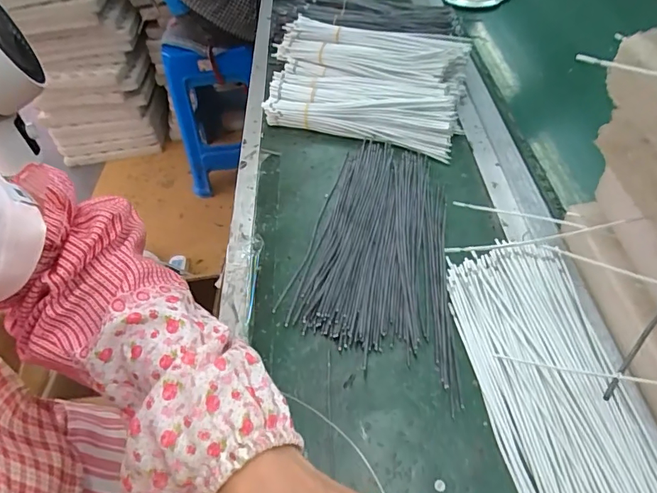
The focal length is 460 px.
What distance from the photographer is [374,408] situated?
0.981ft

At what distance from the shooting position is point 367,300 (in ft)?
1.124

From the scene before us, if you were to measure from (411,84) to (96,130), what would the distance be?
1.668m

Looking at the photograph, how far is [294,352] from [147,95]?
5.639ft

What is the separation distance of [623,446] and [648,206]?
0.452 ft

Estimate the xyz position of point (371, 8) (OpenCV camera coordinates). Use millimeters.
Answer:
(60, -325, 613)

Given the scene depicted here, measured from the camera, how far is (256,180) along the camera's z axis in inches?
17.88

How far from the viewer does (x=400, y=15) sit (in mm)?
605

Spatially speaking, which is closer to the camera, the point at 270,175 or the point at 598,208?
the point at 598,208

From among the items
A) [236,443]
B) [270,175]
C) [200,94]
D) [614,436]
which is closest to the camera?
[236,443]

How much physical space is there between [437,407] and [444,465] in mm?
34

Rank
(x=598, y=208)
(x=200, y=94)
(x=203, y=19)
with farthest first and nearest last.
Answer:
(x=200, y=94) > (x=203, y=19) > (x=598, y=208)

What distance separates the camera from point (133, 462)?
0.746 feet

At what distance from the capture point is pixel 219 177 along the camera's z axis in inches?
68.10

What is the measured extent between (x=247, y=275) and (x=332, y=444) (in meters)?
0.146

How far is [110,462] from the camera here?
1.216ft

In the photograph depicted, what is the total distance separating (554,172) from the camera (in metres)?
0.433

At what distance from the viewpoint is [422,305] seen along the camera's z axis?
13.49 inches

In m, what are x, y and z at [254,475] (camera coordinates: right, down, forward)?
(-0.034, 0.106, 0.216)

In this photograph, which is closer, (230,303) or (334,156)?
(230,303)

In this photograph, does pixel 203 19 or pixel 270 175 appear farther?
pixel 203 19

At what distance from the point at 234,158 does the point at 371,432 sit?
1342 mm

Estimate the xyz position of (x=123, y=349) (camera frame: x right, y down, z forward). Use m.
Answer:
(-0.117, 0.059, 0.267)
